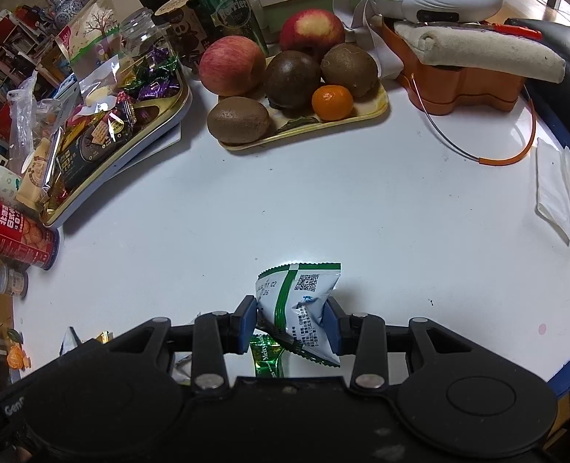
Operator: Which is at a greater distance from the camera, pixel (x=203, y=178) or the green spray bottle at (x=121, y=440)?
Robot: not visible
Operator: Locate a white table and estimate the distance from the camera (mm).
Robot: (x=357, y=215), 230 mm
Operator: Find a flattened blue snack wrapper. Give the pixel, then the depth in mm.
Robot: no flattened blue snack wrapper in this image
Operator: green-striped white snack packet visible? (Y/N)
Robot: Y
